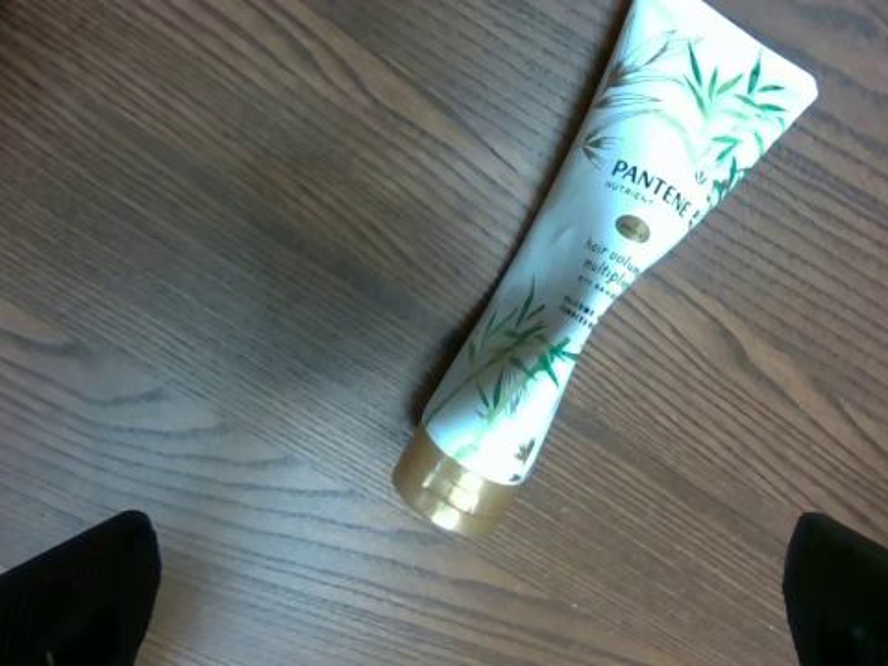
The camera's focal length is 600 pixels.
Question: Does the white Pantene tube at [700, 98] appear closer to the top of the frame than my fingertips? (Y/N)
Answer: Y

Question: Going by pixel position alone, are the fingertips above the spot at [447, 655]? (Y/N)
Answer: Y

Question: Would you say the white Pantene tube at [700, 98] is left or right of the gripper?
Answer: right

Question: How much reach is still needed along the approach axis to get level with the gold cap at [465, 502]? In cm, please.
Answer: 10.4cm

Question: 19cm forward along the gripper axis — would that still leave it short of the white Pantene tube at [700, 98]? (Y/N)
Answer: N

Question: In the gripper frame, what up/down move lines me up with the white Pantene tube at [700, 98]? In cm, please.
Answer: 5.4cm up

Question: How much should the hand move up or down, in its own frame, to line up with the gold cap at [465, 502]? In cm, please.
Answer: 8.4cm down

